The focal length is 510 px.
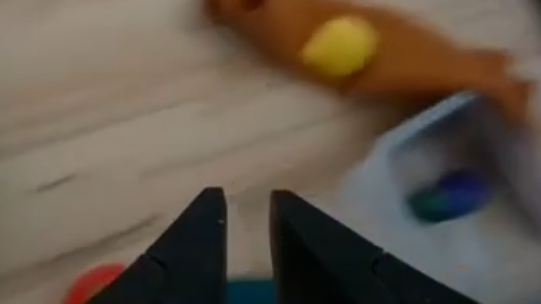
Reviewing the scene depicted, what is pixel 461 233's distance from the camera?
1.474 ft

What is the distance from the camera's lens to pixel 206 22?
374 mm

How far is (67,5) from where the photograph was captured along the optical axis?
313 millimetres

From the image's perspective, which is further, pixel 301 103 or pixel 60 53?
pixel 301 103

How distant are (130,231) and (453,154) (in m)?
0.298

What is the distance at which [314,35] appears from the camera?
0.398 m

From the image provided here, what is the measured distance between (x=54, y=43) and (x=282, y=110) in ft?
0.555

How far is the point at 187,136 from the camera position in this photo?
33.3 cm

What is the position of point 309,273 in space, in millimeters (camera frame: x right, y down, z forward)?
(6, 19, 81)

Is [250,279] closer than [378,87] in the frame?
Yes

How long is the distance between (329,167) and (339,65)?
7.8 cm

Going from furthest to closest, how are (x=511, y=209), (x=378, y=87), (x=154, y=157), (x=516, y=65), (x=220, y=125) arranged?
1. (x=516, y=65)
2. (x=511, y=209)
3. (x=378, y=87)
4. (x=220, y=125)
5. (x=154, y=157)

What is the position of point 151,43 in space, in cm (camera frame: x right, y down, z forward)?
(-8.2, -7.4, 34.0)

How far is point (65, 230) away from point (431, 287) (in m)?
0.243

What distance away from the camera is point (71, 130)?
0.290 m

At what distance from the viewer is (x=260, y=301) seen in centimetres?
29.6

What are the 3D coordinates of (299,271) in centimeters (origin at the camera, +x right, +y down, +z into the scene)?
(0.4, 2.0, 8.7)

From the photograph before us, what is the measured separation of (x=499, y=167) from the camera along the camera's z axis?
44.1 centimetres

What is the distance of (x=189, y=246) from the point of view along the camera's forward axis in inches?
3.02

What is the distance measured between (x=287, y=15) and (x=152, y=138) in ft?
0.464

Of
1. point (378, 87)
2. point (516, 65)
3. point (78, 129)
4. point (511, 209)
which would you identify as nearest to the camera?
point (78, 129)

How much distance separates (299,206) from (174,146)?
23.8 cm

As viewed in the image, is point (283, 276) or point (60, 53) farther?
point (60, 53)
